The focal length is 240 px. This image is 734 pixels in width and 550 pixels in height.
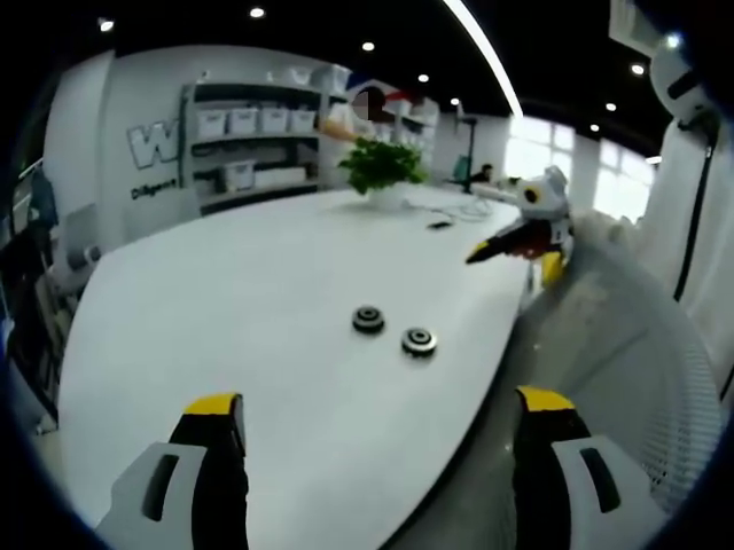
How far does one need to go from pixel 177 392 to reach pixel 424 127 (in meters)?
4.915

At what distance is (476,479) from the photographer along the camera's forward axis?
143mm

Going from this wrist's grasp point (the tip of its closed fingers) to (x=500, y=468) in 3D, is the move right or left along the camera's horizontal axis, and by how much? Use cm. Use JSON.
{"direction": "right", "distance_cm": 10.5}

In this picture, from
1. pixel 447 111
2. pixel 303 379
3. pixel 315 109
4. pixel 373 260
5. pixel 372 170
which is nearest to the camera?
pixel 303 379

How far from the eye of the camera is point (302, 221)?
78.6cm

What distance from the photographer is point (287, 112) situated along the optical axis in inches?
72.67

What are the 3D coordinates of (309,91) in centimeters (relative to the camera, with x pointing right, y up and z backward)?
(-66.7, 196.7, -189.2)

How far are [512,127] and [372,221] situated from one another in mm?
5087

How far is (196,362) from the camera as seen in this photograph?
0.231 meters

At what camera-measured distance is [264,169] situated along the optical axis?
8.153ft

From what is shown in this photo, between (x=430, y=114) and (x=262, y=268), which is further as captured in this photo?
(x=430, y=114)

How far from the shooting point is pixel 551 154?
3.400 meters

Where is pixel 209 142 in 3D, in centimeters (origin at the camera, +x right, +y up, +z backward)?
(-142.8, 120.5, -150.7)

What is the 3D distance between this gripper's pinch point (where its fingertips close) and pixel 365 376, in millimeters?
145

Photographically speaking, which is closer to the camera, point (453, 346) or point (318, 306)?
point (453, 346)

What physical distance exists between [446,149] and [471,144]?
125.51 inches

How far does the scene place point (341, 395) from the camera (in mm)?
227

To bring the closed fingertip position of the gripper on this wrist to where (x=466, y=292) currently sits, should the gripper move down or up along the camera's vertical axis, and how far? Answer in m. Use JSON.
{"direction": "up", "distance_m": 0.037}

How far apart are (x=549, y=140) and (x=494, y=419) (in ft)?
17.986

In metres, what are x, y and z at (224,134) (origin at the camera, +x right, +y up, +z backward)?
(-1.340, 1.316, -1.591)

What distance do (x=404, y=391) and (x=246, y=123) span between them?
93.91 inches

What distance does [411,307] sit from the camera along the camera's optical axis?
14.79 inches

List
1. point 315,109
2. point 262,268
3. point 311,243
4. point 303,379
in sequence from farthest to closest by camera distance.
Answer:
point 315,109 > point 311,243 > point 262,268 > point 303,379

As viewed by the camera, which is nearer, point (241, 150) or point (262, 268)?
point (262, 268)

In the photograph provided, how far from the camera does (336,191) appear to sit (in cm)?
141.1

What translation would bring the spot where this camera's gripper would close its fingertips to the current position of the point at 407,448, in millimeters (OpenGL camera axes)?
(27, -89, -61)

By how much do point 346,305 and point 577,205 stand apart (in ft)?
17.234
